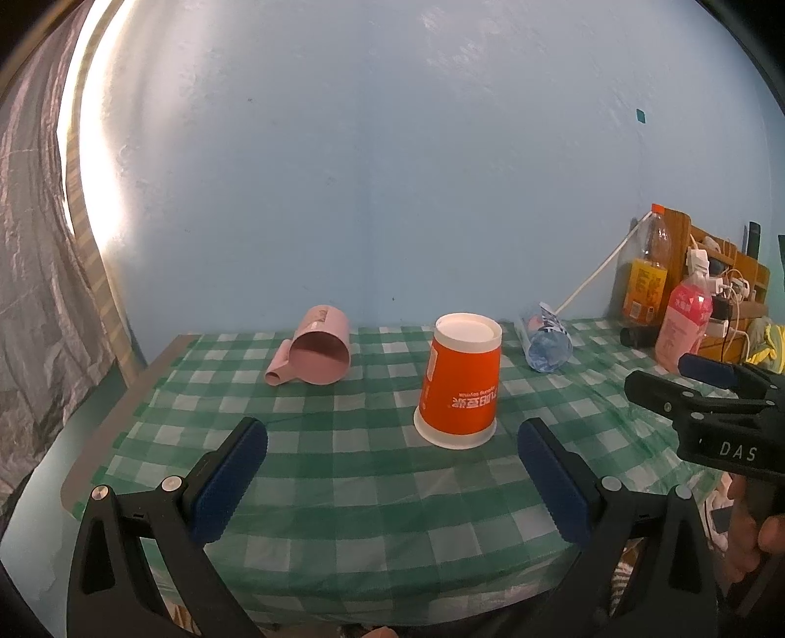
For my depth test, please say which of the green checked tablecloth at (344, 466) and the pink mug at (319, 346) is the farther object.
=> the pink mug
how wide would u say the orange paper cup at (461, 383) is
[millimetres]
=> 68 mm
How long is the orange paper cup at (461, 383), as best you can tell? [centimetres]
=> 13.1 cm
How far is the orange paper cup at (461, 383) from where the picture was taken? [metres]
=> 0.247 m
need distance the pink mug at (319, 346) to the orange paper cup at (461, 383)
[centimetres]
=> 19.1 cm
